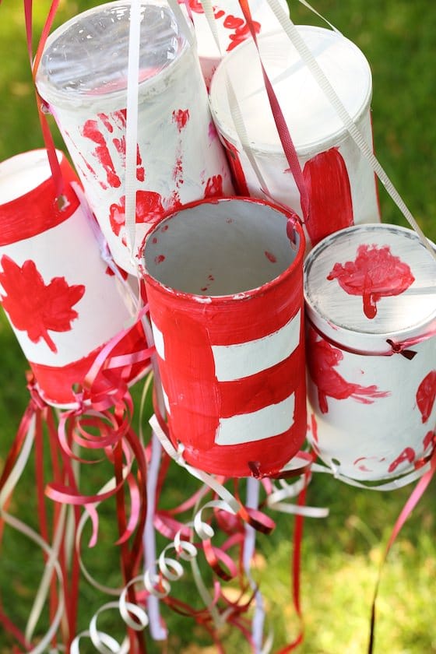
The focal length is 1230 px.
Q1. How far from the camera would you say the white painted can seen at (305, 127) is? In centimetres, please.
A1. 75.1 cm

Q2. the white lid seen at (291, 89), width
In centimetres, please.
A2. 10.2 cm

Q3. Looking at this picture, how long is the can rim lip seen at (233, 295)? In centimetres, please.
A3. 9.6 cm

